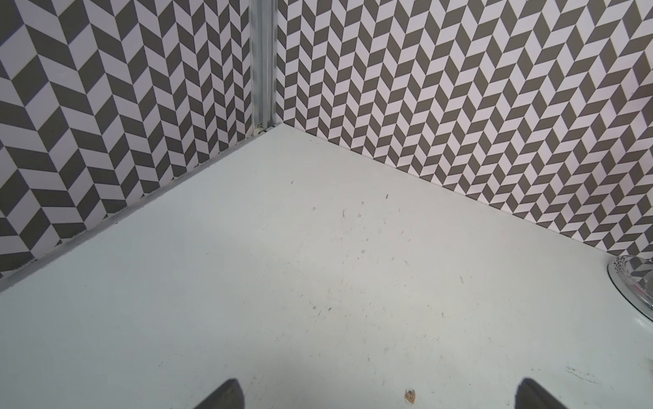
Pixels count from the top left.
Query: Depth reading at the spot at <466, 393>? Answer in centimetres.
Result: 21.6 centimeters
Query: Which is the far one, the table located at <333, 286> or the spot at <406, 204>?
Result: The spot at <406, 204>
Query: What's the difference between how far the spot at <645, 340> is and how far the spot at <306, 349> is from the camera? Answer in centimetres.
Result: 5.0 centimeters
